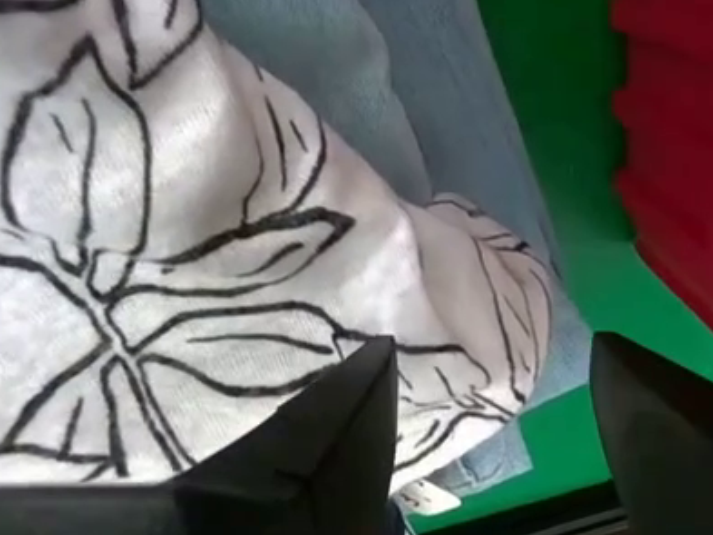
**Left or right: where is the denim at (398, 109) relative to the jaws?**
Left

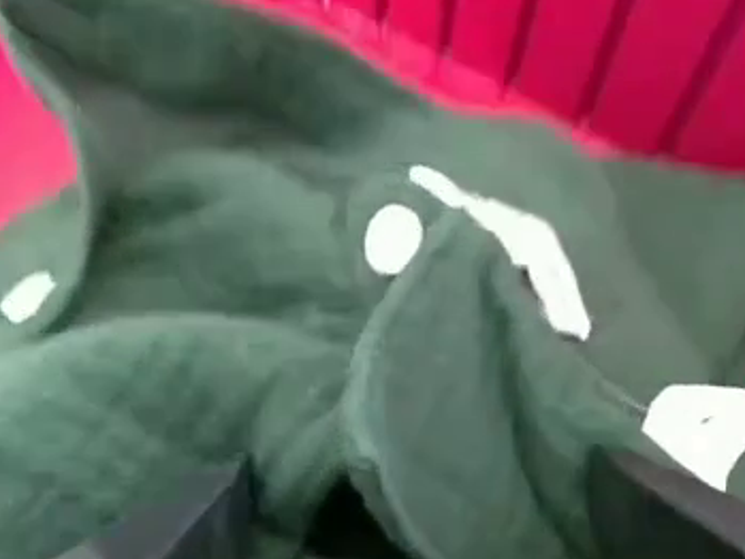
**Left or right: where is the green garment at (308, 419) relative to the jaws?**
Left

